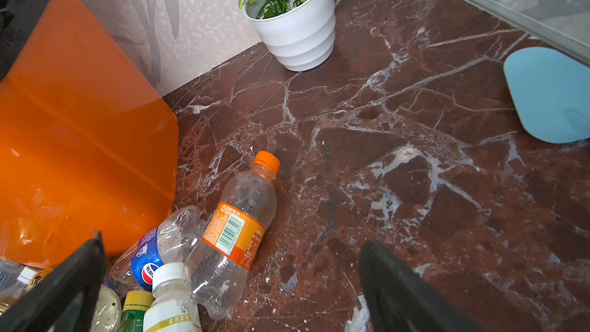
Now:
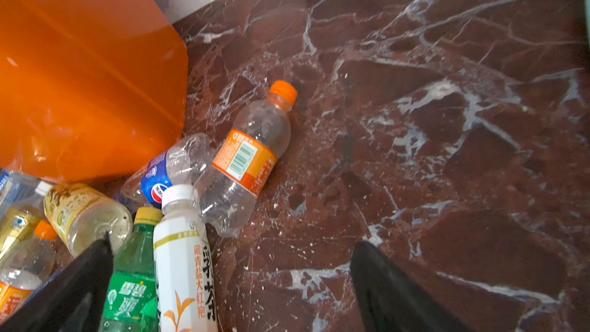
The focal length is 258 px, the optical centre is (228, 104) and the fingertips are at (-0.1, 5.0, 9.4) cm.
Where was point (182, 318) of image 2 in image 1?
out of view
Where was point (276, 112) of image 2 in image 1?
[262, 181]
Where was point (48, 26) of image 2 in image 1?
[50, 116]
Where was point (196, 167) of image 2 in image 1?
[187, 242]
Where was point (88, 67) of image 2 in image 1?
[83, 148]
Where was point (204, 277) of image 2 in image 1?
out of view
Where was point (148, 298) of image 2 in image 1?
out of view
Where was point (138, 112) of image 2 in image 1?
[129, 188]
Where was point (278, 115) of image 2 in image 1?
[263, 184]
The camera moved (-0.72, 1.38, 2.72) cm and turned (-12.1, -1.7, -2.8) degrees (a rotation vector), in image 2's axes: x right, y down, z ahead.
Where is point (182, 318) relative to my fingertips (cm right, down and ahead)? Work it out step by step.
Match in image 1: out of view, so can't triangulate
Estimated depth ≈ 20.5 cm
Right of the camera ≈ -3.6 cm
Down from the camera ≈ 15.9 cm
Offset = (right, down, depth) - fingertips = (-3.6, 15.9, 20.5) - (-0.1, 5.0, 9.4) = (-3.5, 10.9, 11.1) cm
If I closed now, would that point be between the fingertips? no
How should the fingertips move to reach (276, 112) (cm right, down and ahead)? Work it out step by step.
Match in image 1: (262, 181)
Lens distortion: small, but non-square pixels can throw off triangulation
Estimated depth ≈ 26.5 cm
Right of the camera = (x - centre x) × depth / focal length = (276 - 228) × 26.5 / 258 = 4.9 cm
Down from the camera = (y - centre y) × depth / focal length = (112 - 104) × 26.5 / 258 = 0.8 cm
Offset = (right, down, depth) - fingertips = (4.9, 0.8, 26.5) - (-0.1, 5.0, 9.4) = (5.0, -4.2, 17.1) cm
If I closed now, would that point be between the fingertips? no
